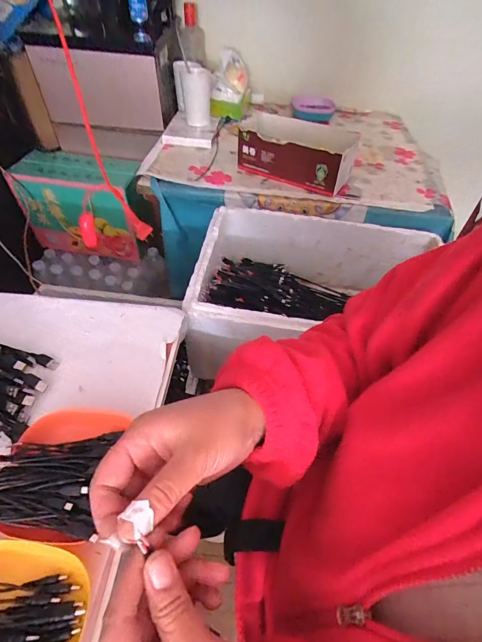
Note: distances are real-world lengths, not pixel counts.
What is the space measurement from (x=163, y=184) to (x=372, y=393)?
0.681 meters

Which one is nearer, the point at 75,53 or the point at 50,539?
the point at 50,539

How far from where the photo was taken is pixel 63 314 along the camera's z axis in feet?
1.780

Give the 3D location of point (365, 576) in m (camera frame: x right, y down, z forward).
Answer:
(0.078, 0.160, 0.201)

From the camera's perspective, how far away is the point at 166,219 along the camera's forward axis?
83.5 centimetres

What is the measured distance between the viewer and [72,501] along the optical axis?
331mm

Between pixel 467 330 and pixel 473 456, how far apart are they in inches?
2.98

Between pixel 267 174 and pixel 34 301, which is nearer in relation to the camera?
pixel 34 301

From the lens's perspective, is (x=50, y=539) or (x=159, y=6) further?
(x=159, y=6)

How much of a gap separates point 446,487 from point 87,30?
1216 mm

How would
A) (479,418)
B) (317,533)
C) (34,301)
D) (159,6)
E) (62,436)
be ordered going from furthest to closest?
(159,6)
(34,301)
(62,436)
(317,533)
(479,418)

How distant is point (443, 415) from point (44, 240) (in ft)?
3.761

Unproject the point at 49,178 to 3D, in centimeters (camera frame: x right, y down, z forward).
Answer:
(-49.8, -36.9, 91.6)

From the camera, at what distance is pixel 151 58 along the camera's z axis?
2.647ft

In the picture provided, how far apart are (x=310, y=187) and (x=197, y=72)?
1.453 feet

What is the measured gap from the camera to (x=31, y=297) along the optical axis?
22.15 inches

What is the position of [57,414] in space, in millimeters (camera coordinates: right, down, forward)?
(-214, 110, 400)

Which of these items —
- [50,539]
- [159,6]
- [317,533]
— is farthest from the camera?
[159,6]

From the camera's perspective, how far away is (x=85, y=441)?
1.280 ft

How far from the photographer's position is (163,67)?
917 millimetres

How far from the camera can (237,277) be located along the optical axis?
2.160ft

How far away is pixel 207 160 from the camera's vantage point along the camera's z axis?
2.850ft

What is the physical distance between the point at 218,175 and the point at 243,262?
208mm
